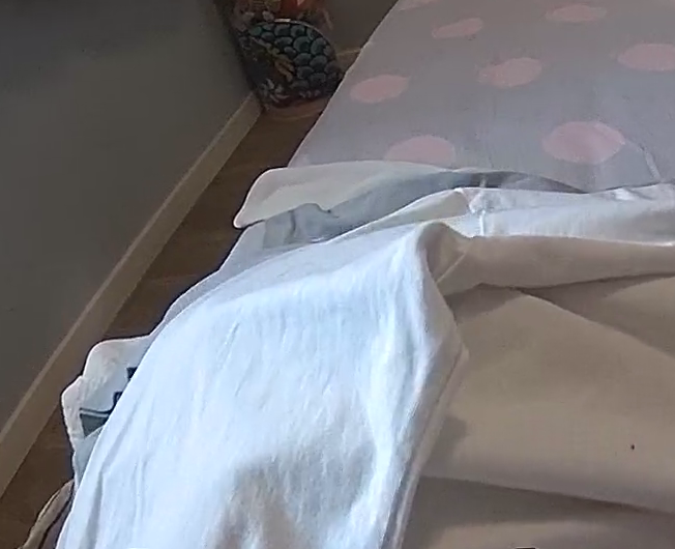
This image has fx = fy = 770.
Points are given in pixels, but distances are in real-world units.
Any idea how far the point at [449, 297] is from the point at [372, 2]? 192.1 cm
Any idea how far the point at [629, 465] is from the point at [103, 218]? 145.5 cm
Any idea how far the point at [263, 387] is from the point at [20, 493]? 113.1 cm
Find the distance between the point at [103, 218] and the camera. 154.3 cm
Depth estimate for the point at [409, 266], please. 27.4 cm
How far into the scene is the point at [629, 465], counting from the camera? 21.6 cm
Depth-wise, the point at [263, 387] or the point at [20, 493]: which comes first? the point at [263, 387]
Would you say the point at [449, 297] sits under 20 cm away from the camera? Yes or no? no
